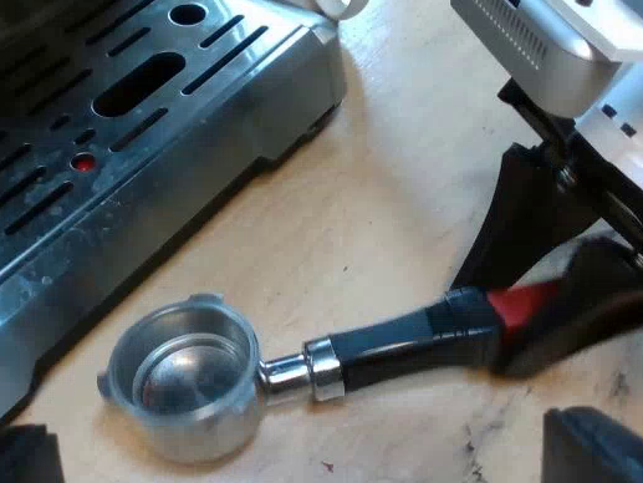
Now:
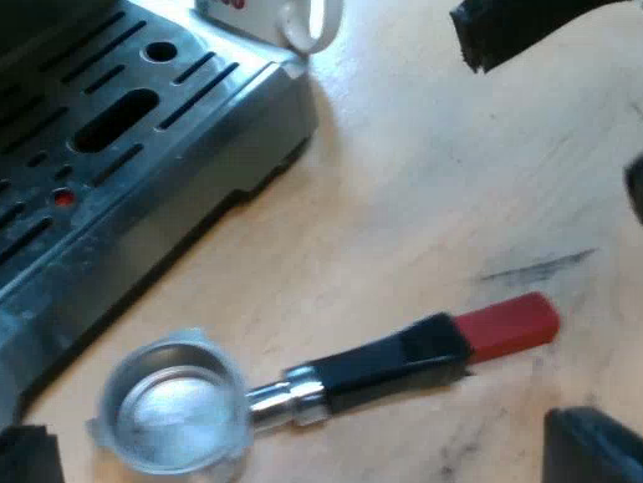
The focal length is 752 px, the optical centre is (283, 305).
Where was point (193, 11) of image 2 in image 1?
out of view
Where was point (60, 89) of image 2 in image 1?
[85, 50]
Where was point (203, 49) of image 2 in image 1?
[231, 11]
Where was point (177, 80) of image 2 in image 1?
[203, 43]
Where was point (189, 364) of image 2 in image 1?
[207, 331]
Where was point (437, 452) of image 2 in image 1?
[460, 429]
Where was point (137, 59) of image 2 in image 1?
[163, 21]
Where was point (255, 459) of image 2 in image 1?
[272, 433]
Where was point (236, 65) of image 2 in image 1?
[265, 28]
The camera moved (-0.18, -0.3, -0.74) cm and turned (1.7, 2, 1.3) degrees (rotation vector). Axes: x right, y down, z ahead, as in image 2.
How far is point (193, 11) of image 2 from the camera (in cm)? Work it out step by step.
Same point in image 1: out of view, so can't triangulate
Depth by eye: about 43.6 cm
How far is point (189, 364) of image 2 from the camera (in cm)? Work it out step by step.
Same point in image 1: (207, 331)
Lens distortion: small
Corrected for the turn = (207, 331) rotated by (-1.7, -2, -1.3) degrees = (181, 356)
Shift in x = 181 - 189 = -8 px, too small to triangulate
Depth by eye: about 31.7 cm
